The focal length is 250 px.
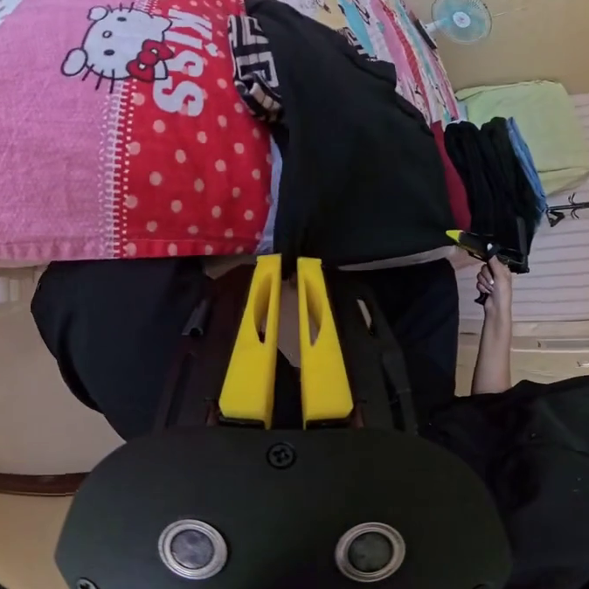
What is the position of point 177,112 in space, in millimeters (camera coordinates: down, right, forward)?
(-111, -74, 116)

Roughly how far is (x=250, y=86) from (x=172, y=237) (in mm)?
124

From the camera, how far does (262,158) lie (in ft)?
0.545

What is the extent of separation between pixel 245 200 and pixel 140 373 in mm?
141

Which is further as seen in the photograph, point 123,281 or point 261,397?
point 123,281

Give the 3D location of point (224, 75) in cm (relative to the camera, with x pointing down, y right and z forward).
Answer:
(-15.7, -5.2, 12.9)

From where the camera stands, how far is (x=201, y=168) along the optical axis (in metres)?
0.139

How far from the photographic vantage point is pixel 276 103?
0.483 feet

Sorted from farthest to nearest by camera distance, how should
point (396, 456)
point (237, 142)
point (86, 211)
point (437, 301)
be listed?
point (437, 301) > point (237, 142) > point (86, 211) > point (396, 456)

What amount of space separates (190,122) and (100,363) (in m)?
0.165

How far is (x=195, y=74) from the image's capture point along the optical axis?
116 mm

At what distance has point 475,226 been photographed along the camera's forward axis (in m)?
0.560

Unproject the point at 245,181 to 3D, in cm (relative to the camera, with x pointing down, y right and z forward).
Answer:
(-8.0, -3.5, 16.3)

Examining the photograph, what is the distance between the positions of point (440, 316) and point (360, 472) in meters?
0.603

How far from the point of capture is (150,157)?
0.381 ft

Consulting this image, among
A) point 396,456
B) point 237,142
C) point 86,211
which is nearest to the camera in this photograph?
point 396,456

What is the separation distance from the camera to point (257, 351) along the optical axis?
7.9 cm

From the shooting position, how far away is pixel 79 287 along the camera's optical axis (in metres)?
0.117

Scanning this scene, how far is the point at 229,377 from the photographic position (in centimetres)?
7.2

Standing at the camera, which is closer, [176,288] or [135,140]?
[135,140]

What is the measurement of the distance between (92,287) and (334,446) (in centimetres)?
15.4

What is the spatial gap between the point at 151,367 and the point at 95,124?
0.506 feet

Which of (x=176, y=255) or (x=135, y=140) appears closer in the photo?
(x=135, y=140)
